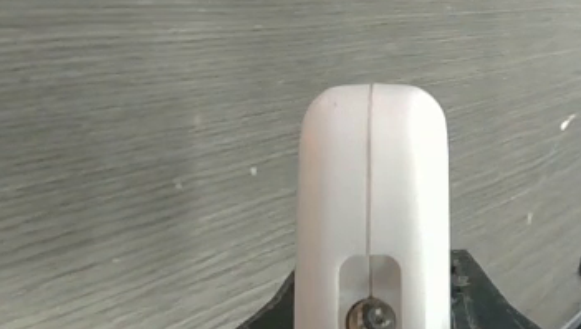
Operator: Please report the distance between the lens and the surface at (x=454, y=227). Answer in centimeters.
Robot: 38.4cm
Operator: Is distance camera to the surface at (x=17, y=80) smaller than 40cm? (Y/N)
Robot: Y
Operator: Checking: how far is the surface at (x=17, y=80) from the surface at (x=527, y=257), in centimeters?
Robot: 34.9cm
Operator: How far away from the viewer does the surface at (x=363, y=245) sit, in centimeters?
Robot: 8.0cm
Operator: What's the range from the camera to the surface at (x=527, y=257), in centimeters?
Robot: 45.7cm
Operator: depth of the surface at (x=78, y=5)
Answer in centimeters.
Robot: 22.1cm
